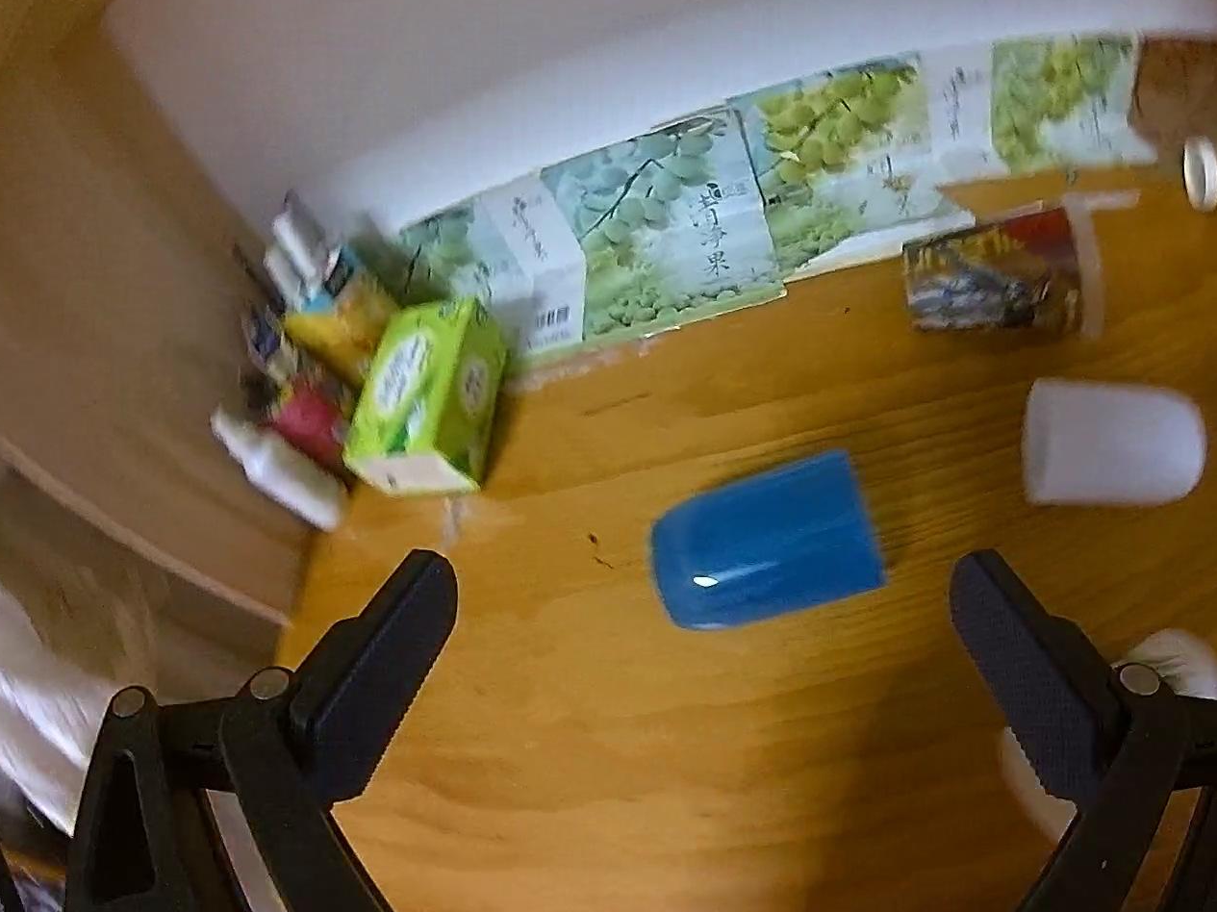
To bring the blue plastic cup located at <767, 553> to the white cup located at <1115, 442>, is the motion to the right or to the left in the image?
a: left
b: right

b

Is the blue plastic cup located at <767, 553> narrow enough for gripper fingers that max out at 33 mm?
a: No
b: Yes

a

